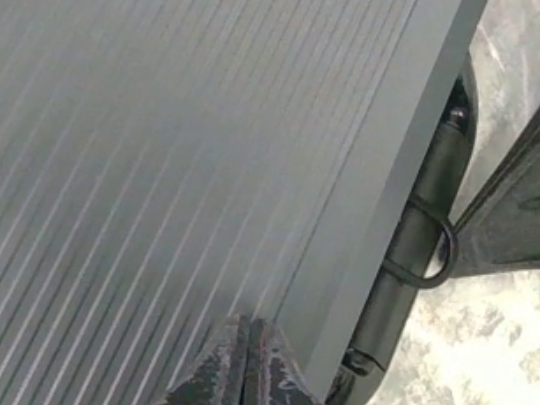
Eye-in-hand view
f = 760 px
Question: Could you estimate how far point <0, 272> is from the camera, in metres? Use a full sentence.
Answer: Along the camera's viewing axis, point <0, 272> is 0.139 metres out.

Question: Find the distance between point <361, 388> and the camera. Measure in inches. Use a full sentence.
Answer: Relative to the camera, point <361, 388> sits at a depth of 10.1 inches.

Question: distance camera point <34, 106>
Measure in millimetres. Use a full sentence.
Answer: The depth of point <34, 106> is 146 millimetres.

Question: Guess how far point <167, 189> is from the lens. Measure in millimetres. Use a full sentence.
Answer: The distance between the lens and point <167, 189> is 152 millimetres.

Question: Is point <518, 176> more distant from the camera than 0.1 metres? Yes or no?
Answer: yes

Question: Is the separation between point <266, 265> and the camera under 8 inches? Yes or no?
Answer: yes

